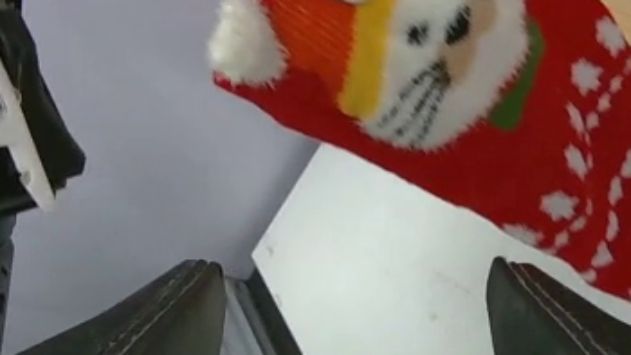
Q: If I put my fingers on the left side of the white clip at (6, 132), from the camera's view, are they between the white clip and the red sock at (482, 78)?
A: no
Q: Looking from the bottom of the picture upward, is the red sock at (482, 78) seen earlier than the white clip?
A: no
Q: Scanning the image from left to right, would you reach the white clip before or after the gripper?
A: before
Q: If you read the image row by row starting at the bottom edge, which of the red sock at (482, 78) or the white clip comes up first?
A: the white clip
